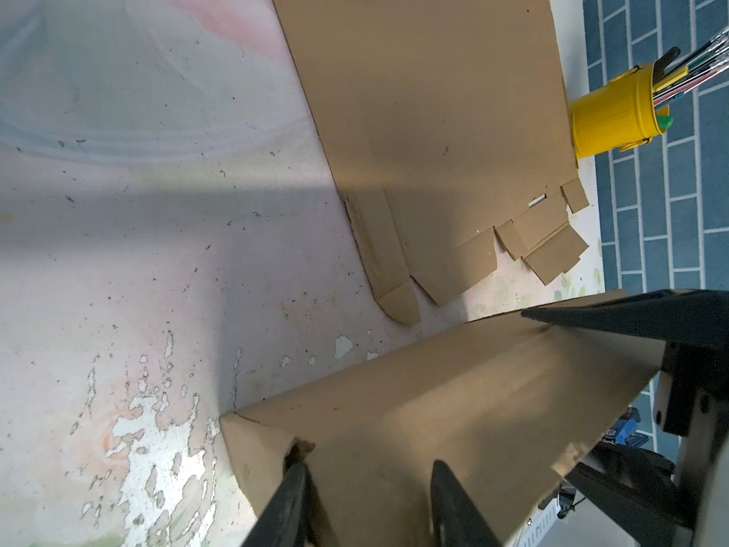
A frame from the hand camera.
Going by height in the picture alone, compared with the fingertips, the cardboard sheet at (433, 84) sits higher.
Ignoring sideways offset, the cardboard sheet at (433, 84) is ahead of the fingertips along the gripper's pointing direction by 34.8 cm.
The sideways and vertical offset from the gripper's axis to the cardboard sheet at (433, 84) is 8.3 cm to the right and 13.4 cm up.
